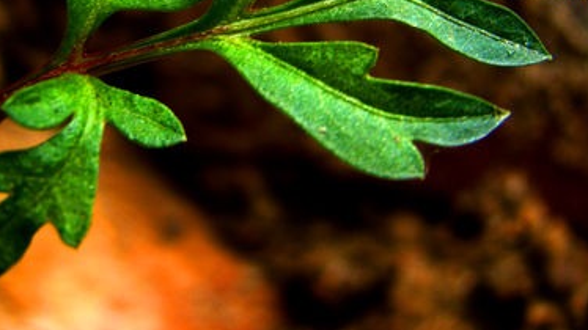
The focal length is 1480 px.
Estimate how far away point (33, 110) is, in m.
0.106
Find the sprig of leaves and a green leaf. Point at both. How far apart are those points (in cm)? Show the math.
Sprig of leaves: at (233, 2), depth ≈ 11.2 cm
Green leaf: at (357, 104), depth ≈ 10.7 cm
Difference across the image ≈ 1.2 cm
Depth difference = 11.2 − 10.7 = 0.5 cm
Total distance = √(difference across the image² + depth difference²) = √(1.2² + 0.5²) = 1.3 cm
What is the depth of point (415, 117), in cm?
10.6
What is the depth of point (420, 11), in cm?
11.1
